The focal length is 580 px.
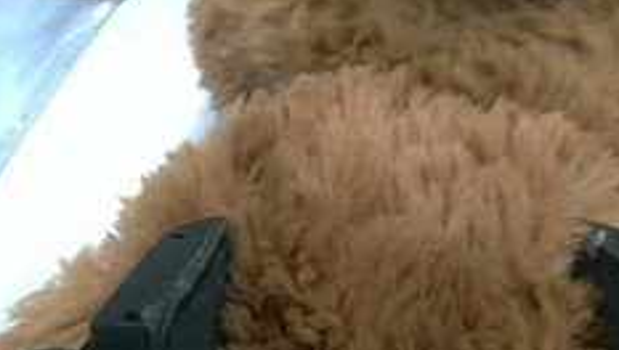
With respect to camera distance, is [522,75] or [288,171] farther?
[522,75]

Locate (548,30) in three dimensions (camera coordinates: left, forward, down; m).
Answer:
(-0.055, 0.132, -0.033)

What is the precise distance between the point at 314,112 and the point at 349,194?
0.024 meters

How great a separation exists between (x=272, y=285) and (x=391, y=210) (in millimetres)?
22

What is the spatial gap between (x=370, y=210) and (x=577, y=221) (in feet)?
0.111

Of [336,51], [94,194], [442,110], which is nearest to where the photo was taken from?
[442,110]

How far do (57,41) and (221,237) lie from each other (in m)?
0.236

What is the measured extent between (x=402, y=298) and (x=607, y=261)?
0.031 m

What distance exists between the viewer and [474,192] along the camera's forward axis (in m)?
0.093

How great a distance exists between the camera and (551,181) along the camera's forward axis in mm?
94

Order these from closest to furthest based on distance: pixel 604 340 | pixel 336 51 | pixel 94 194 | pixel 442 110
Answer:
pixel 604 340
pixel 442 110
pixel 336 51
pixel 94 194

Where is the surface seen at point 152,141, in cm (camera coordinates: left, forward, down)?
(6.6, 24.9, -1.3)

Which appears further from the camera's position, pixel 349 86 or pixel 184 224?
pixel 349 86

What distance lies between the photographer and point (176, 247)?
3.41 inches

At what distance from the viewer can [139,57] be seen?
278 mm

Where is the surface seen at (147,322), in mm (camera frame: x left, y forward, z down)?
(19, 66, 17)

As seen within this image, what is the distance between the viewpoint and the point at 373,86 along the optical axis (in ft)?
0.399

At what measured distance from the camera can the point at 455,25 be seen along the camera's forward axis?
0.140 meters

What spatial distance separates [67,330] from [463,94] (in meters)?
0.089

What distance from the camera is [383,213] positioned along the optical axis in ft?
0.303

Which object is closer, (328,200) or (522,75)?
(328,200)

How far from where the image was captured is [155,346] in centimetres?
6.6

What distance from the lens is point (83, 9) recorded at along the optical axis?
30.1cm
